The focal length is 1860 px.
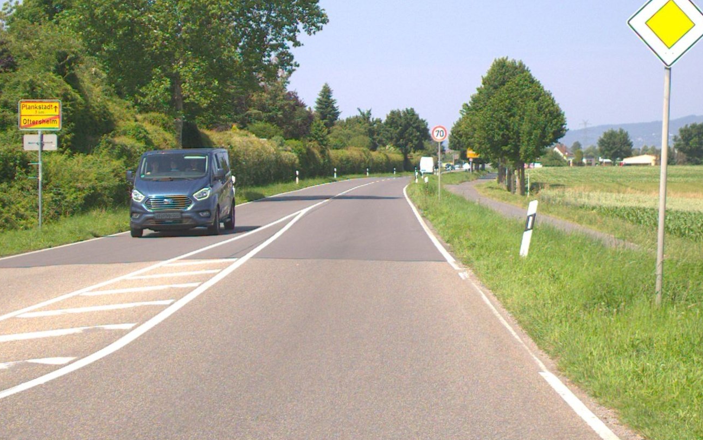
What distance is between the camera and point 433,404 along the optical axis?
11808 millimetres

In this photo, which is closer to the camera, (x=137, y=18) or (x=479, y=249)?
(x=479, y=249)

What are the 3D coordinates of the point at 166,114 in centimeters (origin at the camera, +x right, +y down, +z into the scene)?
(-742, -417, 7433)

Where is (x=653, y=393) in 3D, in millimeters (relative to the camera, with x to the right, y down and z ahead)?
(1928, 1098, 11892)

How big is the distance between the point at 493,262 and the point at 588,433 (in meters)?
16.6

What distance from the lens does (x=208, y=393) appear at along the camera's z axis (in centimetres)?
1229

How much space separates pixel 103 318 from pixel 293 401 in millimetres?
6637

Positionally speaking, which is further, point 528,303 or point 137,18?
point 137,18

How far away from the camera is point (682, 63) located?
56.8 feet

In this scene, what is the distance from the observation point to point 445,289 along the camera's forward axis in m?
22.6

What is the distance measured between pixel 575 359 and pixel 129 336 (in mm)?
4234

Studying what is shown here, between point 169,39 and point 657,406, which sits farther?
point 169,39

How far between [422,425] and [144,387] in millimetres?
2578

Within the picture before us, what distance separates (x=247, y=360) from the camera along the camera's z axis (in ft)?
47.2

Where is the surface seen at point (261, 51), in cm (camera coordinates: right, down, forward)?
(-377, -701, 7795)

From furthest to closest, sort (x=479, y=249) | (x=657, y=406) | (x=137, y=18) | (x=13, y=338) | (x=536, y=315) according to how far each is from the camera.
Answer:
(x=137, y=18)
(x=479, y=249)
(x=536, y=315)
(x=13, y=338)
(x=657, y=406)

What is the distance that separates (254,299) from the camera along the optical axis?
2076 cm

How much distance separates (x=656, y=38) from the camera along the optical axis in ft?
57.0

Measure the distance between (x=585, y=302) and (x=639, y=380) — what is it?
18.3 feet

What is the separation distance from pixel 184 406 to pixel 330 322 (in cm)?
635

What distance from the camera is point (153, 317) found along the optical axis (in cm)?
1823

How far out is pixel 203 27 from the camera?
7545cm

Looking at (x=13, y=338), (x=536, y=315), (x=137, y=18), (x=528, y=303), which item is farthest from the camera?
(x=137, y=18)
